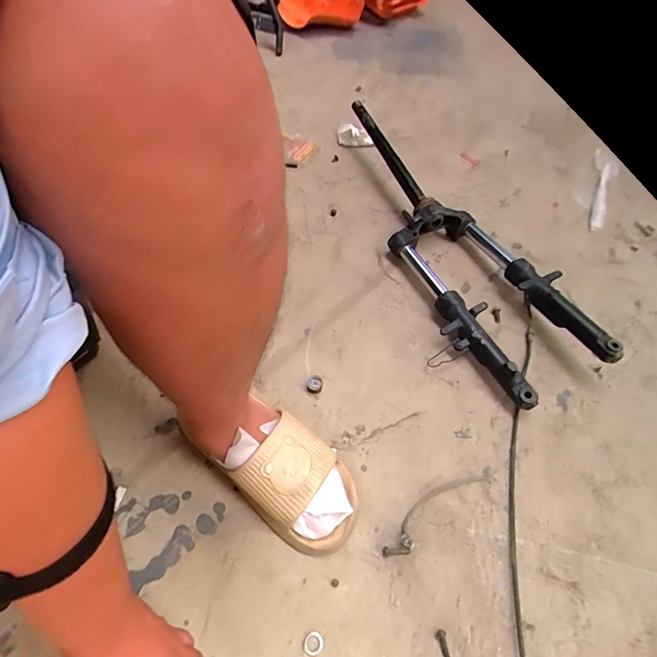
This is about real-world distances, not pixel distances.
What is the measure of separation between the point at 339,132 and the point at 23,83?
911 millimetres

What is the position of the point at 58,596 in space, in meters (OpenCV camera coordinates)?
(-0.177, 0.176, 0.277)

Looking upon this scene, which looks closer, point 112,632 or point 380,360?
point 112,632

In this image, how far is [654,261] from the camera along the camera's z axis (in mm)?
821

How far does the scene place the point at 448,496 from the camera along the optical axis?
0.567 meters

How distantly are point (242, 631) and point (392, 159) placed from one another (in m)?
0.779

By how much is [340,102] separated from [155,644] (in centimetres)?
99.8

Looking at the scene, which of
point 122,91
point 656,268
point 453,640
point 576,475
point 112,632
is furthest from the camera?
point 656,268

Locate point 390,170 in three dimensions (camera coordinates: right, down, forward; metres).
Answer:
(0.122, -0.310, 0.826)

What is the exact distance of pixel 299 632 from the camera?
0.480 m

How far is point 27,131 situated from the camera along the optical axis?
144 mm

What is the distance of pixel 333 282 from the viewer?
2.529 ft

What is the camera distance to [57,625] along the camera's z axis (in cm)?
27.7

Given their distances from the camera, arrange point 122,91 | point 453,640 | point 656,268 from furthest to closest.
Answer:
point 656,268, point 453,640, point 122,91

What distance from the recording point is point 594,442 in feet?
2.029

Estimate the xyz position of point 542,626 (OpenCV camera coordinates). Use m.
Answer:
(0.252, 0.350, 0.495)

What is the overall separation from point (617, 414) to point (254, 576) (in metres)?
0.571

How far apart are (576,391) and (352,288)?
39.9 cm

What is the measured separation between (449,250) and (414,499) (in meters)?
0.463

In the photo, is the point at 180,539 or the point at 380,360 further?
the point at 380,360

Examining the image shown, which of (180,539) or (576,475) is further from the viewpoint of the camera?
(576,475)

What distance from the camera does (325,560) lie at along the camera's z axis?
1.701 ft

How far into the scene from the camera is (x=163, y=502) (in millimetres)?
548
